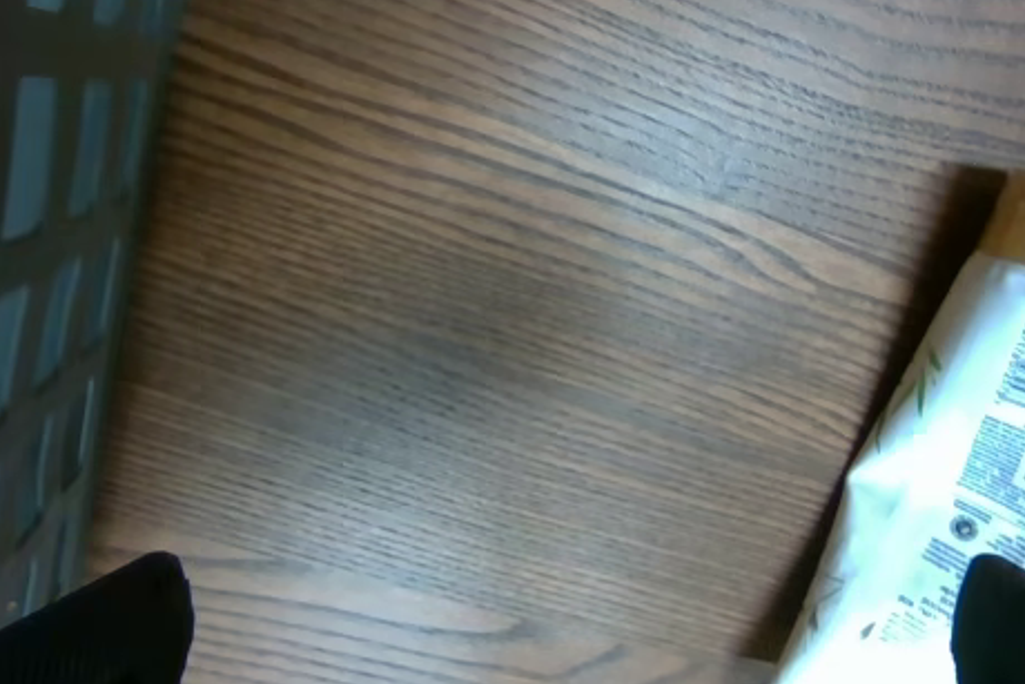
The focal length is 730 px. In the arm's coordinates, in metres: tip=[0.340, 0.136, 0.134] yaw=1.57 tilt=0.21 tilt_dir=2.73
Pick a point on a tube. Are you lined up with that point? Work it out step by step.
Tube: pixel (974, 473)
Going straight down, the gripper lands at: (520, 325)
Offset right in the picture ≈ 0.149 m
Offset up in the picture ≈ -0.046 m
Picture right, in the arm's axes = (cos(yaw), sin(yaw)) = (cos(1.57), sin(1.57)) = (0.001, 1.000)
Picture up, in the arm's axes = (-sin(yaw), cos(yaw)) = (-1.000, 0.001)
Move = offset right × picture right + offset up × picture up = 0.149 × (0.001, 1.000) + (-0.046) × (-1.000, 0.001) = (0.046, 0.149) m
Target = tip + move = (0.340, 0.136) + (0.046, 0.149) = (0.386, 0.285) m
Distance to move = √(0.046² + 0.149²) = 0.156 m
Lined up (within 0.02 m)? 0.156 ≥ 0.02, so no
